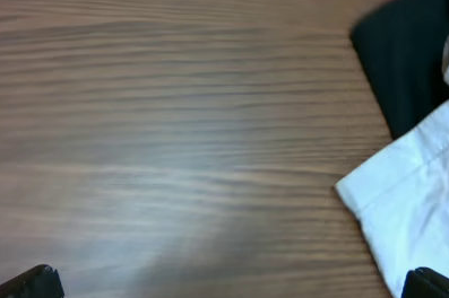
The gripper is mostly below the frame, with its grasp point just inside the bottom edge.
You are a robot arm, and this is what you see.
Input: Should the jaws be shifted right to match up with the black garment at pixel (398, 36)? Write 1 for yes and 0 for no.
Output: 1
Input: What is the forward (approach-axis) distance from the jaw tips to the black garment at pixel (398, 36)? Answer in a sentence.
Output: The approach depth from the fingertips to the black garment at pixel (398, 36) is about 24.9cm.
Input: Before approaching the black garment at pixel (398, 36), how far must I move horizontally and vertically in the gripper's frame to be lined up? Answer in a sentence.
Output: In gripper coordinates, pointing the fingers straight at the black garment at pixel (398, 36) calls for a shift of 14.0cm right and 3.2cm up.
